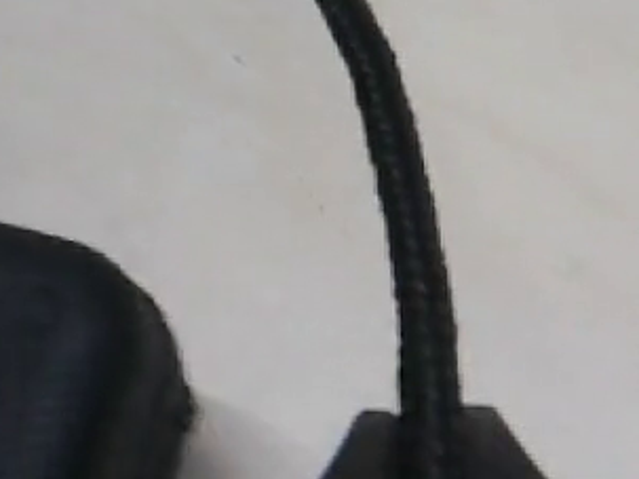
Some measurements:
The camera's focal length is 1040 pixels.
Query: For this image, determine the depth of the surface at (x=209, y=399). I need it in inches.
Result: Maybe 7.6 inches.
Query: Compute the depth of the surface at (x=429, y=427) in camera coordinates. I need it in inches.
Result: Looks like 4.5 inches.
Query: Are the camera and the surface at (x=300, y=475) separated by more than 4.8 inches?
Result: yes
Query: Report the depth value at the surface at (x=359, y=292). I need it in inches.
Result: About 8.0 inches from the camera.
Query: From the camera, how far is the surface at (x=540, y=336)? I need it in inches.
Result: I'd estimate 7.9 inches.
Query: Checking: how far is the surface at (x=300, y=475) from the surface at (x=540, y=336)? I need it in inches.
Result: I'd say 2.1 inches.
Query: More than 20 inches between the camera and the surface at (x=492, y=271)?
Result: no
